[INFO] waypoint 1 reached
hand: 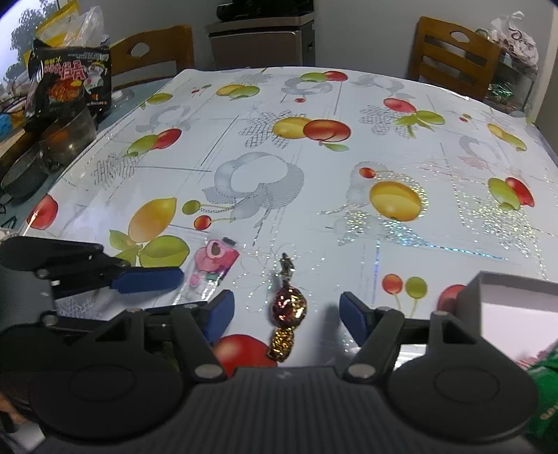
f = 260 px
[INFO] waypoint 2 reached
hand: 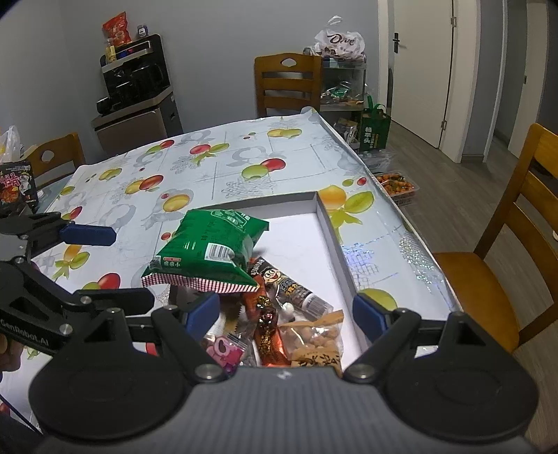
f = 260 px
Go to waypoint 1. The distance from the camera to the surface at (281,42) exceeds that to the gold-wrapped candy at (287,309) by 26.4 in.
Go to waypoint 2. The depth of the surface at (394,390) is 1.8 in.
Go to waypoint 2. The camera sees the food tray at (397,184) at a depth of 62.2 in.
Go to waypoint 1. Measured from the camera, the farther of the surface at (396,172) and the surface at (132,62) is the surface at (132,62).
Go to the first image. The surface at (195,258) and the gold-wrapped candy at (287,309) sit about 3.8 in from each other.
